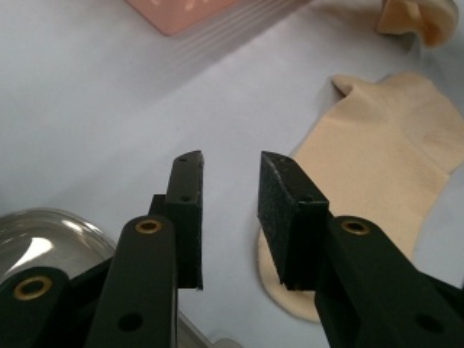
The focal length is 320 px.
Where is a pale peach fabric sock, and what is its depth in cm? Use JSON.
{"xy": [380, 154], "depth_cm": 19.2}
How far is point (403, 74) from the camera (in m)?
0.232
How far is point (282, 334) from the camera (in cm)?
13.6
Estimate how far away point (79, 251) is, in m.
0.128
